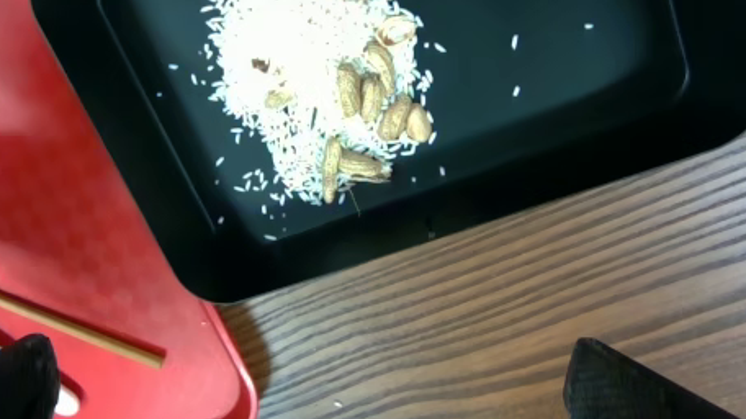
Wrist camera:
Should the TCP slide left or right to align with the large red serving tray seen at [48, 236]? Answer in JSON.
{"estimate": "left"}
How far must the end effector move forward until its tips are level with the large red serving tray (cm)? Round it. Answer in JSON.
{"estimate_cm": 20}
